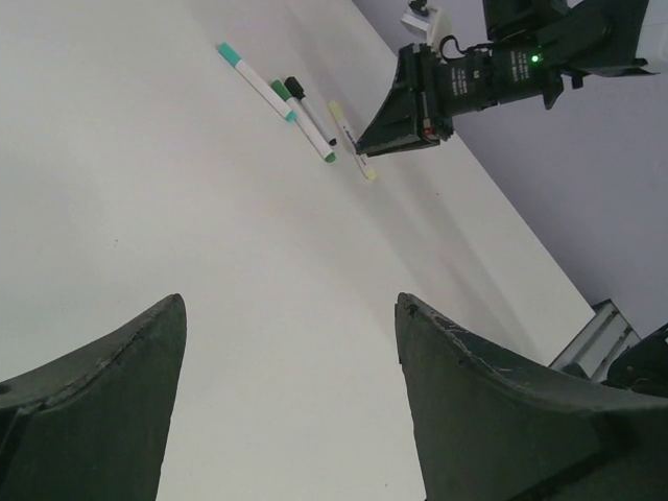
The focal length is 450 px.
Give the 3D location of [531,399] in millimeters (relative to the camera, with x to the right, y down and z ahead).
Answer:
(29, 22, 69)

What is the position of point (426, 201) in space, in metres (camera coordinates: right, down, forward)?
(0.116, -0.062, 0.585)

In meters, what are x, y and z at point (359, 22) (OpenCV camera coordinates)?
(0.043, -0.400, 0.791)

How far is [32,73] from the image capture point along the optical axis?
353mm

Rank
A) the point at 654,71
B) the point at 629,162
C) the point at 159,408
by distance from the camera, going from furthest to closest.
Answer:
the point at 629,162
the point at 654,71
the point at 159,408

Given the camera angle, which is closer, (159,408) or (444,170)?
(159,408)

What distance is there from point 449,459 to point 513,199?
732mm

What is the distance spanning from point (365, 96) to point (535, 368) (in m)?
0.610

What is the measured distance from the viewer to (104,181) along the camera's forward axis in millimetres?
338

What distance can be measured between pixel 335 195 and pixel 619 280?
1.583 feet

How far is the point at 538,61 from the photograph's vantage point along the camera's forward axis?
0.432 metres

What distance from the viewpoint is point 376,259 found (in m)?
0.470

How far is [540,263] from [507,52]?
1.075 feet

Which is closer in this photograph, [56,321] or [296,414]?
[56,321]

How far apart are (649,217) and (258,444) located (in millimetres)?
633

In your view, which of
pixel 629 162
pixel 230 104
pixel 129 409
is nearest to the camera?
pixel 129 409

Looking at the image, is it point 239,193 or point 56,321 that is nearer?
point 56,321

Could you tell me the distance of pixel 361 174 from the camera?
0.539 m

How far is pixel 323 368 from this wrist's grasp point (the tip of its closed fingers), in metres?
0.226

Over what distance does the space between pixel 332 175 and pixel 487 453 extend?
0.441 m

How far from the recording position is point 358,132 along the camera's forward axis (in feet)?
1.929

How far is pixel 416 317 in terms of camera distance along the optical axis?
0.417ft

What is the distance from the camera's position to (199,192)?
1.268 feet

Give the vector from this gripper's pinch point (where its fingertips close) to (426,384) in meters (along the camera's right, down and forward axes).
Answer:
(0.038, 0.016, -0.031)

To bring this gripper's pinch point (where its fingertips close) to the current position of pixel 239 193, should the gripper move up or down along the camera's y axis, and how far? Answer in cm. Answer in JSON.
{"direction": "up", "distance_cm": 7.1}

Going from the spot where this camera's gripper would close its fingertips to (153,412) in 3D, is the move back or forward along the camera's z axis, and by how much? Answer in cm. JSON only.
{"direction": "back", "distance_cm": 3.8}

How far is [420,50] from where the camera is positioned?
1.573 ft
